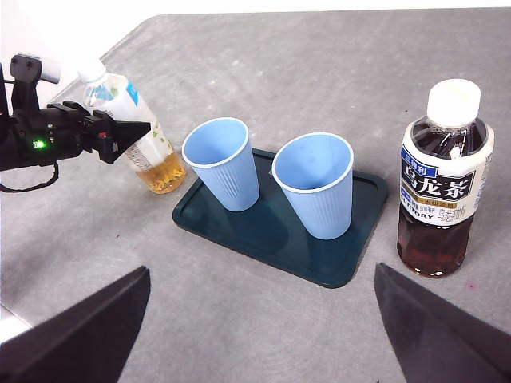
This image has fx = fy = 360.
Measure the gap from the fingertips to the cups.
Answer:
294mm
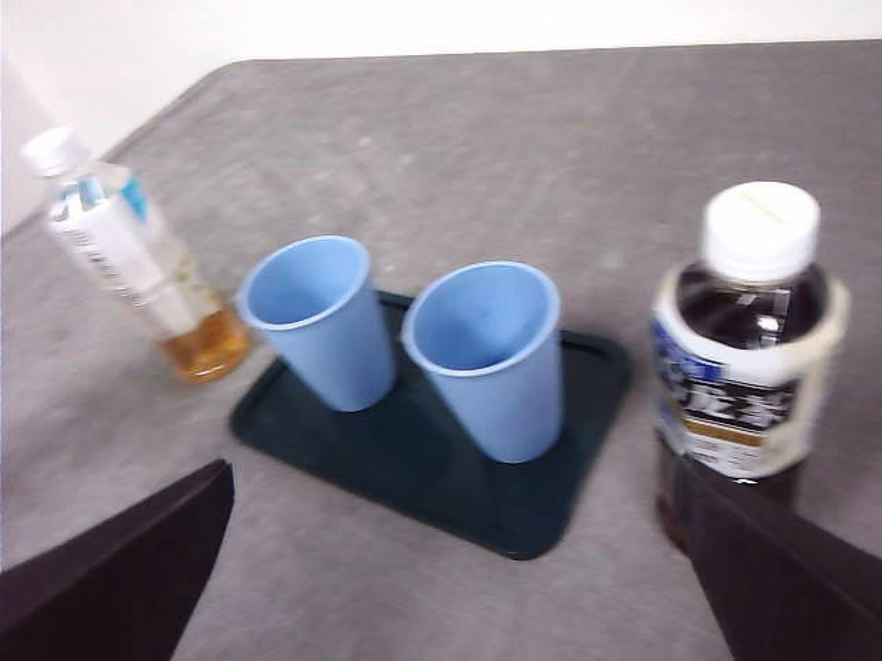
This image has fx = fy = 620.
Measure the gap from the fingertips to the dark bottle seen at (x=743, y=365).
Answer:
130mm
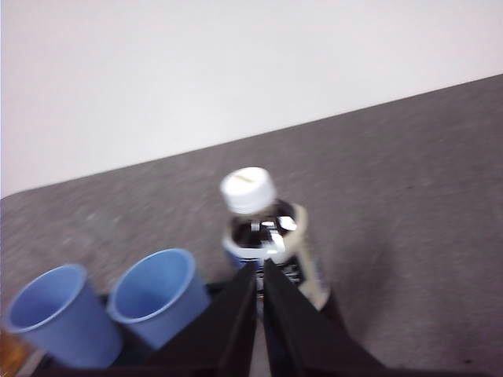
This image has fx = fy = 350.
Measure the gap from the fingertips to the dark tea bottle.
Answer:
104mm
